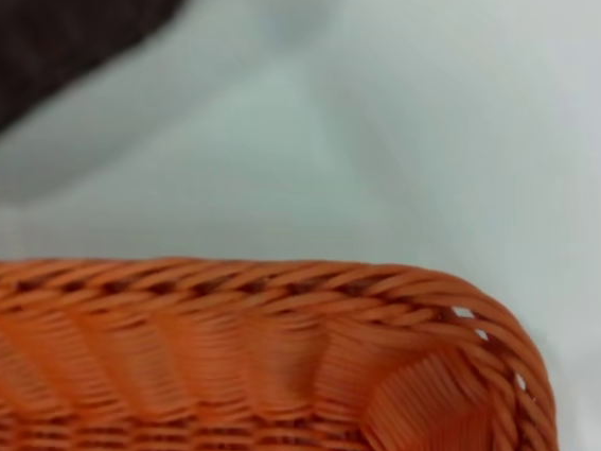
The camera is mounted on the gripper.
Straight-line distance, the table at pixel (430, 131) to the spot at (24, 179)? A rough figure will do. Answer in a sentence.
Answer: A string stretched from the table at pixel (430, 131) to the spot at (24, 179) would measure 196 millimetres.
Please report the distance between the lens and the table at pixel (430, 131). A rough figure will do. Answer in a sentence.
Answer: The table at pixel (430, 131) appears at a camera distance of 312 millimetres.
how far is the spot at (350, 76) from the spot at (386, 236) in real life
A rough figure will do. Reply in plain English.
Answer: Straight-line distance, the spot at (386, 236) to the spot at (350, 76): 82 millimetres.
